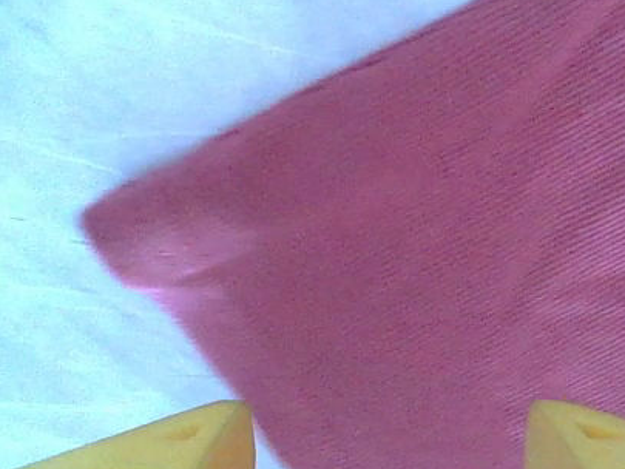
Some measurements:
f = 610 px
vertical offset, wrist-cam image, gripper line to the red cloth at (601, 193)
0.4 inches up
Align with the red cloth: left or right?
Right
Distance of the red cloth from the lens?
5.7 inches
